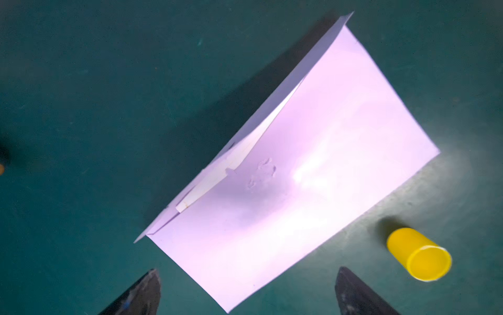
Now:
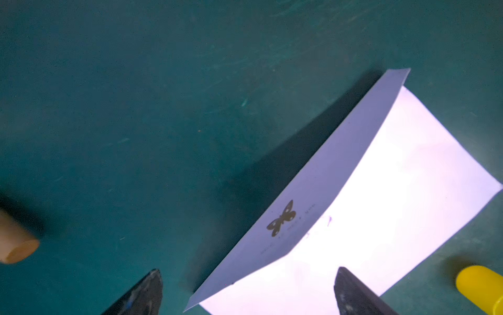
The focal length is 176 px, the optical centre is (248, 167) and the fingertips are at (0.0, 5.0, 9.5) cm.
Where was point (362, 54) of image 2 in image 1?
[317, 1]
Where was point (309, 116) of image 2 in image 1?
[262, 62]
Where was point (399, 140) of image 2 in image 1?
[344, 94]
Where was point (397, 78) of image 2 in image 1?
[343, 23]
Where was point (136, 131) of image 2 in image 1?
[95, 62]
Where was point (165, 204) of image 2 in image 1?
[123, 141]
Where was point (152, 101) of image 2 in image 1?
[110, 32]
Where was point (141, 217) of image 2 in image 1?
[101, 152]
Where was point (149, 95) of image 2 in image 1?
[107, 24]
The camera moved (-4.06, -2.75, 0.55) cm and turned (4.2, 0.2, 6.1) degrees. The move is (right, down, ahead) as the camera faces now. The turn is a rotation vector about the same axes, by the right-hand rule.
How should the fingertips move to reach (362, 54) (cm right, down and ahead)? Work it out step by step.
In image 1: (317, 1)
Lens distortion: small
Without the rotation = (317, 1) rotated by (-4.2, -0.2, -6.1) degrees = (296, 18)
Disparity in x = 296 − 362 = -66 px
Pixels from centre = 296 − 248 = 48 px
Depth = (focal length × move right − pixels from centre × move ahead) / disparity = (176 × (-4.06) − 48 × 0.55) / (-66) = (-714.56 − 26.4) / (-66) = -740.96 / (-66) = 11.2 cm
Right of the camera ≈ 7.2 cm
Down from the camera ≈ -6.7 cm
From the fingertips = (right, down, depth) − fingertips = (7.2, -6.7, 11.2) − (0.0, 5.0, 9.5) = (7.2, -11.7, 1.7) cm
Between the fingers? no
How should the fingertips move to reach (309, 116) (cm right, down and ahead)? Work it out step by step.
In image 1: (262, 62)
Lens distortion: small
Without the rotation = (262, 62) rotated by (-4.2, -0.2, -6.1) degrees = (251, 78)
Disparity in x = 251 − 309 = -58 px
Pixels from centre = 251 − 248 = 3 px
Depth = (focal length × move right − pixels from centre × move ahead) / disparity = (176 × (-4.06) − 3 × 0.55) / (-58) = (-714.56 − 1.65) / (-58) = -716.21 / (-58) = 12.3 cm
Right of the camera ≈ 4.3 cm
Down from the camera ≈ -3.4 cm
From the fingertips = (right, down, depth) − fingertips = (4.3, -3.4, 12.3) − (0.0, 5.0, 9.5) = (4.3, -8.4, 2.8) cm
Between the fingers? no
